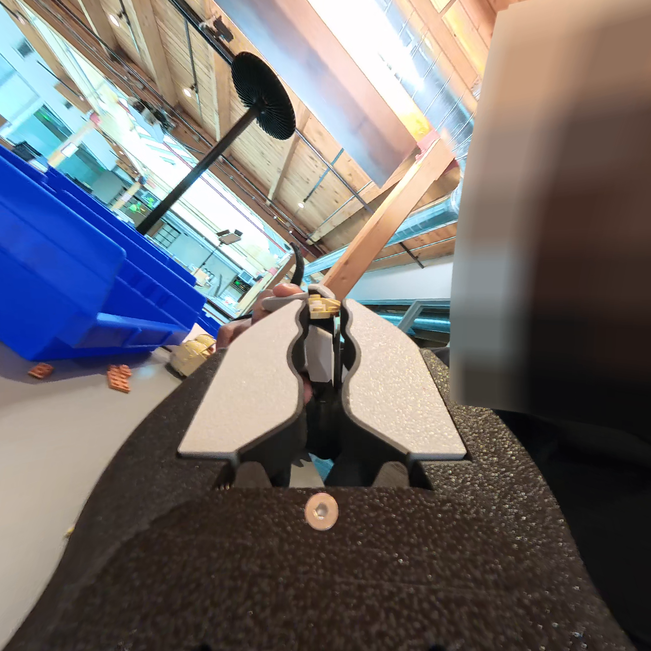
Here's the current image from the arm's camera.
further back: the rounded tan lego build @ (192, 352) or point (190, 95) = point (190, 95)
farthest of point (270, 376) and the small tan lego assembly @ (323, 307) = the small tan lego assembly @ (323, 307)
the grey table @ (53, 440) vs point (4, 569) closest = point (4, 569)
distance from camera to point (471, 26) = 189 cm
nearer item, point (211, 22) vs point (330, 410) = point (330, 410)
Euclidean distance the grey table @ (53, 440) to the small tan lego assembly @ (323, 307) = 17 cm
